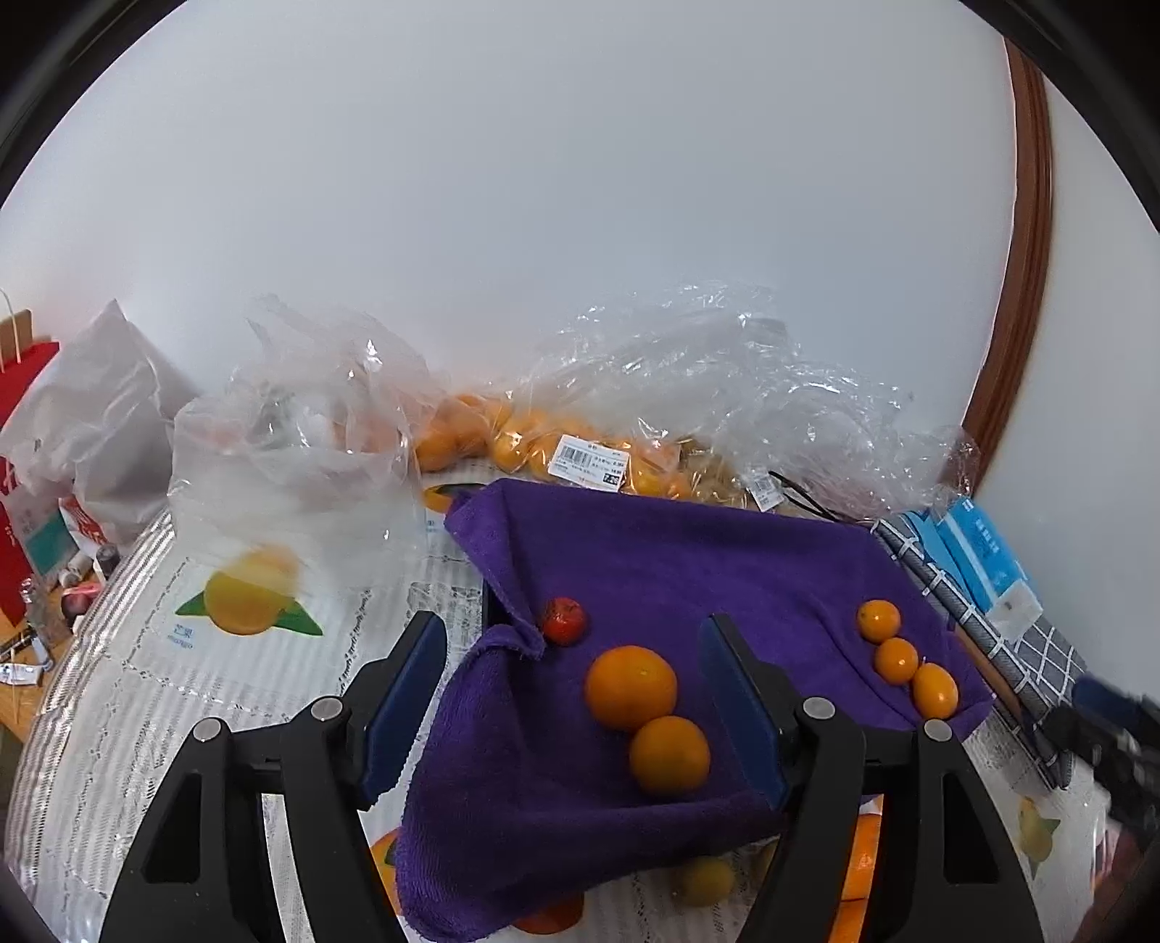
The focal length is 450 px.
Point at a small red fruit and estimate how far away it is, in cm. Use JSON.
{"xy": [562, 623], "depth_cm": 21.0}
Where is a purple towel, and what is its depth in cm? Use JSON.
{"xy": [525, 806], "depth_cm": 12.2}
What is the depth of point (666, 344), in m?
0.395
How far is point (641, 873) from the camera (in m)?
0.128
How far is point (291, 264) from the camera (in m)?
0.314
